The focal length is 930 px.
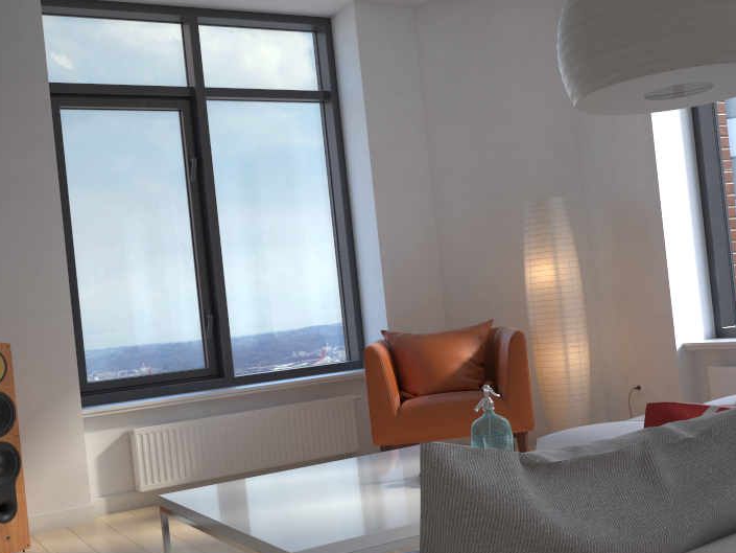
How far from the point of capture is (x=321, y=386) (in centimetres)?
590

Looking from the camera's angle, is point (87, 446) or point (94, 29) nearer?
point (87, 446)

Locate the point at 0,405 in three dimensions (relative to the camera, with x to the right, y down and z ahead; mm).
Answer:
(-1734, 607, 4409)

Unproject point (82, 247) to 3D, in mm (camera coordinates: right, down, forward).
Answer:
(-1702, -173, 5592)

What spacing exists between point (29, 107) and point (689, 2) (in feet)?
12.8

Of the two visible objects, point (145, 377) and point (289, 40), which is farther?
point (289, 40)

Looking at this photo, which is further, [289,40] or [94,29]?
[289,40]

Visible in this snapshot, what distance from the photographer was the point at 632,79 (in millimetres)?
2234

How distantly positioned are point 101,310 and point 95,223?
1.74ft

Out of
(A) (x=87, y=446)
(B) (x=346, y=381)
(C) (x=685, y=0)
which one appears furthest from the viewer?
(B) (x=346, y=381)

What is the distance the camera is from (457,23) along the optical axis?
6.20 metres

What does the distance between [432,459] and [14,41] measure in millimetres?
4908

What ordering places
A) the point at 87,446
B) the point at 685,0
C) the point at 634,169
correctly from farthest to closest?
the point at 634,169 > the point at 87,446 > the point at 685,0

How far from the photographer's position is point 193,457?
5366 mm

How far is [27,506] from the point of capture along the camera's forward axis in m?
4.88

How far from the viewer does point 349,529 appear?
227 cm

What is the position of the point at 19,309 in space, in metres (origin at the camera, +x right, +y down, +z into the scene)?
(-1.84, 0.18, 4.95)

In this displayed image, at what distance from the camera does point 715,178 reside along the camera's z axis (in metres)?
5.54

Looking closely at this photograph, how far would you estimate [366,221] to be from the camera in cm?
614

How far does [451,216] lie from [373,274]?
66 centimetres

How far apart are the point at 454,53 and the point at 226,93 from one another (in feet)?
5.04

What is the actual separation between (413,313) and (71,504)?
2.41 meters

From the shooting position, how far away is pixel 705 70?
221 cm
